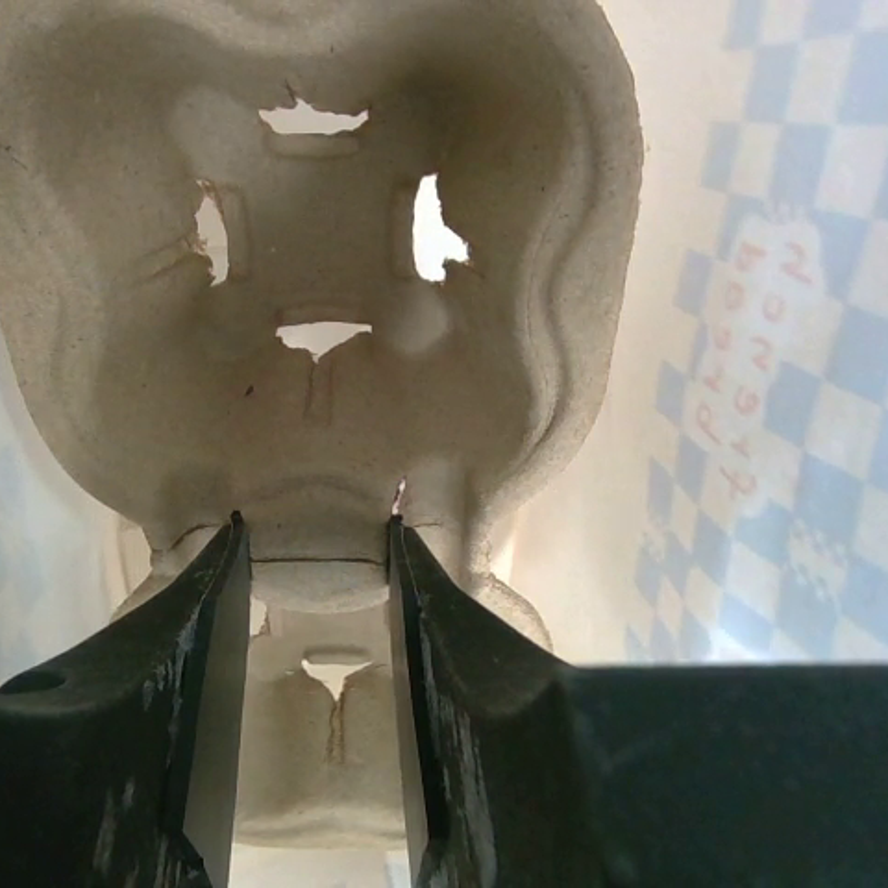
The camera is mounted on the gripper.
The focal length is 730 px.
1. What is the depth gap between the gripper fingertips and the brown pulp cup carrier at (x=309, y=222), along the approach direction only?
Measured along the approach axis, the fingertips are short of the brown pulp cup carrier at (x=309, y=222) by 2.1 in.
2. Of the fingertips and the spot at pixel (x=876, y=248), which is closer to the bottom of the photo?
The fingertips are closer to the bottom edge than the spot at pixel (x=876, y=248).
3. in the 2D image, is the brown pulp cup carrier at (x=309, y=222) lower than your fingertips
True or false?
False.
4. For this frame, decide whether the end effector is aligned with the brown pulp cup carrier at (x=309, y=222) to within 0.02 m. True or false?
False
